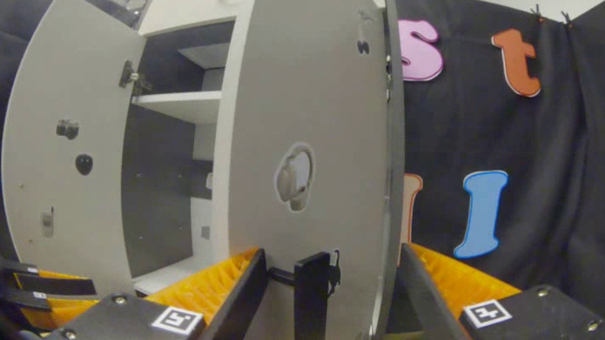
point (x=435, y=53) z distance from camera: 69.1 cm.
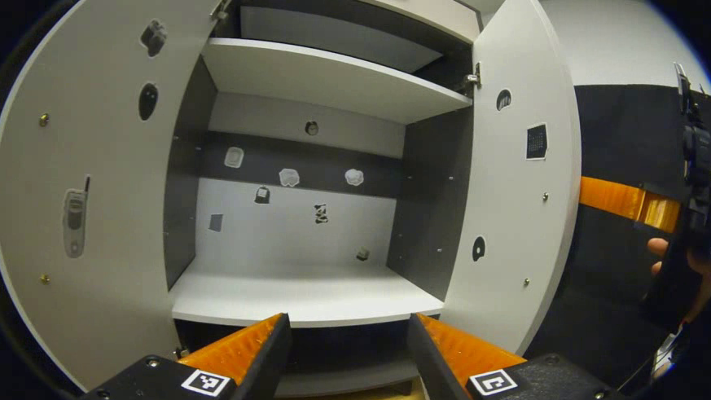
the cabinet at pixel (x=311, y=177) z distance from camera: 59.0 cm.
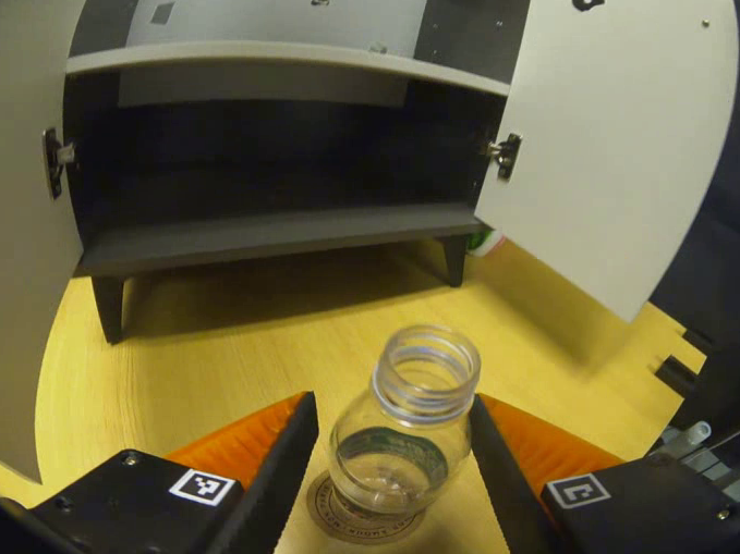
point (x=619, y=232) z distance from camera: 24.0 cm.
